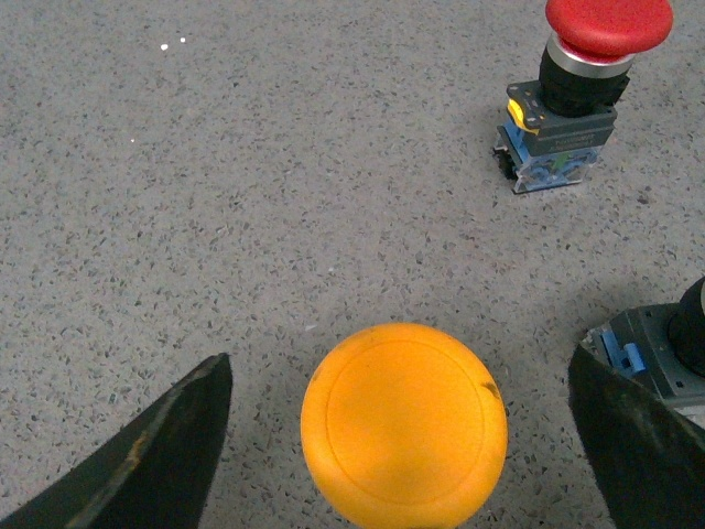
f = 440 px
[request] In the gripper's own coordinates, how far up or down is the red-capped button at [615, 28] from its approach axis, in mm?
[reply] up by 67 mm
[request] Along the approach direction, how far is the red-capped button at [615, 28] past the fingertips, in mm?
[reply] roughly 76 mm
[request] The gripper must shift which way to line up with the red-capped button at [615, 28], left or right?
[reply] right
